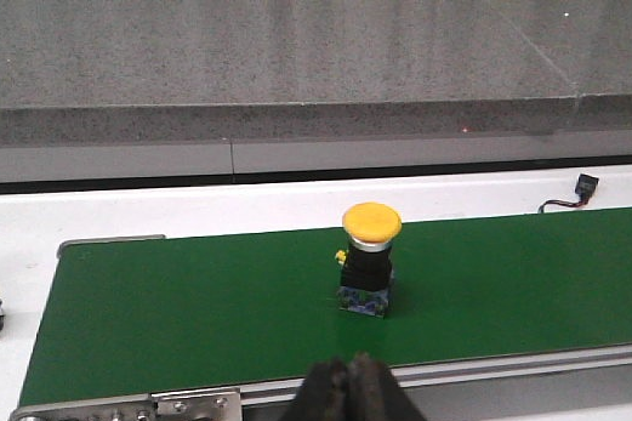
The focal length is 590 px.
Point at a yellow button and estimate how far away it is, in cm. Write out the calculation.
Location: (368, 221)
Edges: (343, 223), (400, 223)
Apparent span = 400 - 343 = 57 px
Actual span ≈ 3.6 cm
Depth = focal length × actual span / apparent span = 590 × 3.6 / 57 = 37.3 cm
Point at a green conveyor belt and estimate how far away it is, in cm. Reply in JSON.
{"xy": [147, 316], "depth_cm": 40.6}
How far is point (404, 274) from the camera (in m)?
0.451
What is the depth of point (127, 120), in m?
0.581
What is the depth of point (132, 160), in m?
0.619
